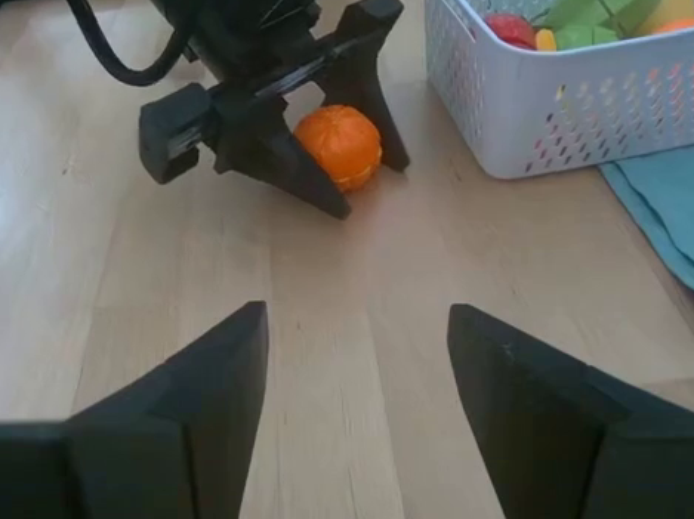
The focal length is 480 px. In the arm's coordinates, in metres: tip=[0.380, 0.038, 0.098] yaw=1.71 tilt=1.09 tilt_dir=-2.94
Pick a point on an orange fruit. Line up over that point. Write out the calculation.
Orange fruit: at (338, 142)
Going straight down, the gripper lands at: (377, 476)
Offset right in the picture ~ -0.008 m
Offset up in the picture ~ 0.161 m
Picture right, in the arm's axes = (cos(yaw), sin(yaw)) = (cos(1.71), sin(1.71)) = (-0.139, 0.990)
Picture up, in the arm's axes = (-sin(yaw), cos(yaw)) = (-0.990, -0.139)
Move = offset right * picture right + offset up * picture up = -0.008 * (-0.139, 0.990) + 0.161 * (-0.990, -0.139) = (-0.158, -0.030) m
Target = tip + move = (0.380, 0.038) + (-0.158, -0.030) = (0.222, 0.008) m
Distance to move = sqrt((-0.158)**2 + (-0.030)**2) = 0.161 m
Lined up before moving (within 0.02 m)? 0.161 >= 0.02, so no
